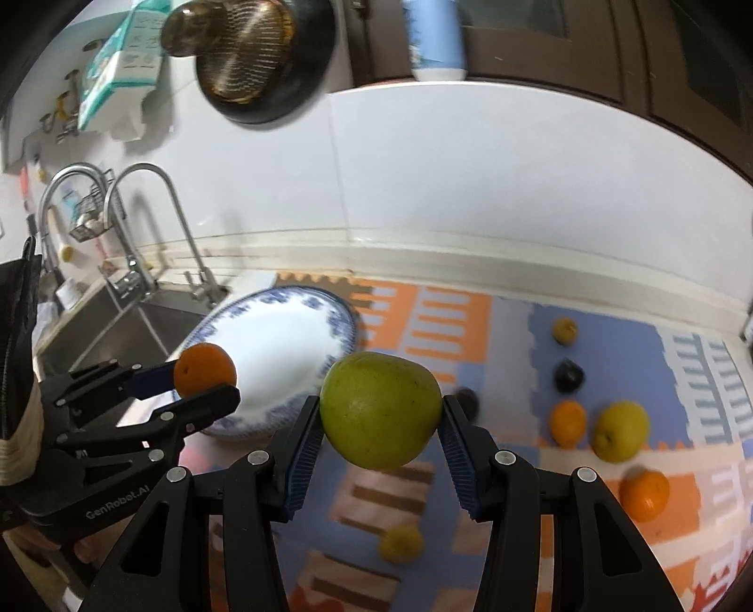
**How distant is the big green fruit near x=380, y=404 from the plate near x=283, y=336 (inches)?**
About 9.4 in.

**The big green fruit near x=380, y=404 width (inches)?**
About 1.7 in.

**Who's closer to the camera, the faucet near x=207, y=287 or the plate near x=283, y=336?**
The plate.

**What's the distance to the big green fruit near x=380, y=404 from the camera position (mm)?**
About 93 mm.

